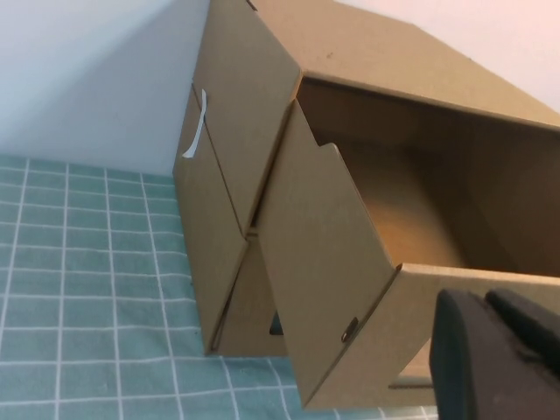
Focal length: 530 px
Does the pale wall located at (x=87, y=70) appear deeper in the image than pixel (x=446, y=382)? yes
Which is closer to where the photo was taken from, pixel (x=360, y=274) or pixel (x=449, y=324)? pixel (x=449, y=324)
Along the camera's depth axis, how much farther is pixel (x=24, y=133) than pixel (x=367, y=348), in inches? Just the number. 14.7
